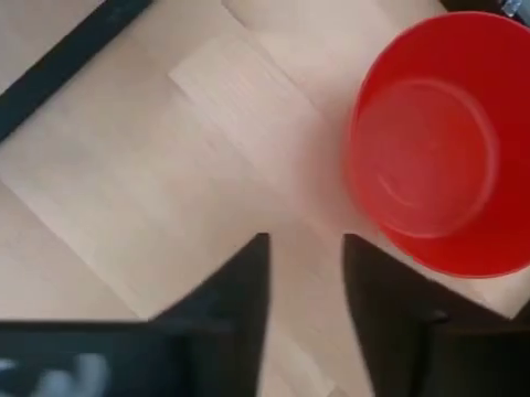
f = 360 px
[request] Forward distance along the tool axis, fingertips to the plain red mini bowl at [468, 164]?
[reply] About 0.106m
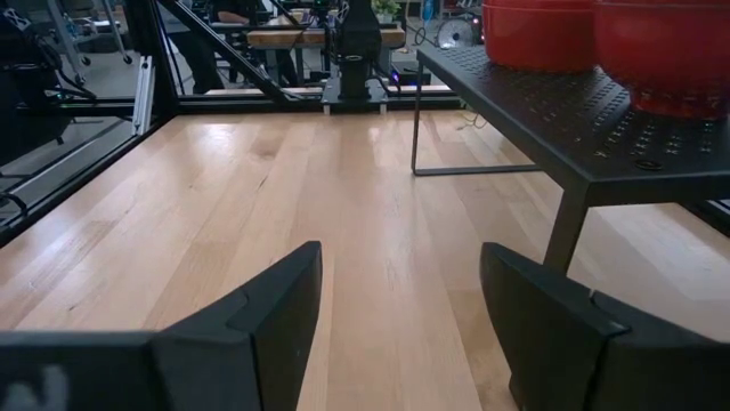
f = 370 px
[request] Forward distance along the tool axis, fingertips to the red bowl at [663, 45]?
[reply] About 0.101m
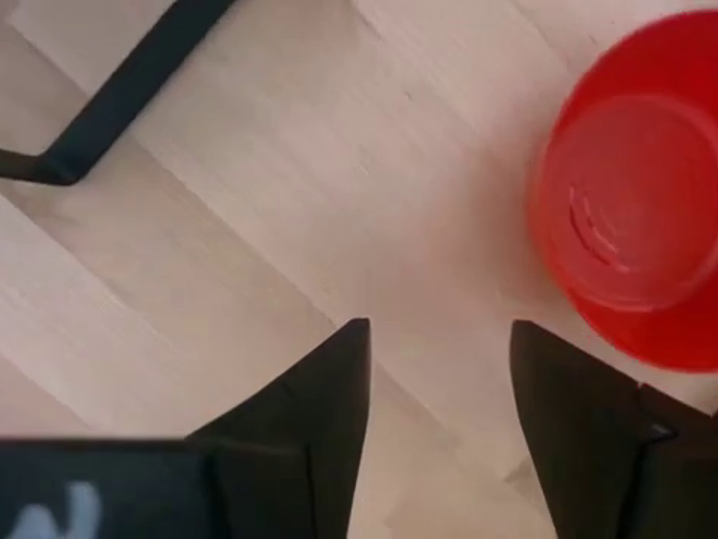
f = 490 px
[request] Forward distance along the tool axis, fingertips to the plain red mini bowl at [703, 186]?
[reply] About 0.121m
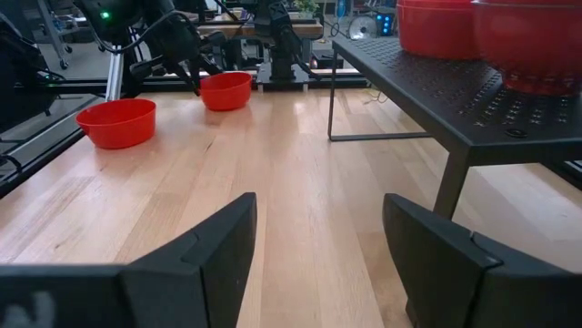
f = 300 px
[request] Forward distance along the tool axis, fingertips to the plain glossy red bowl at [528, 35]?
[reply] About 0.101m
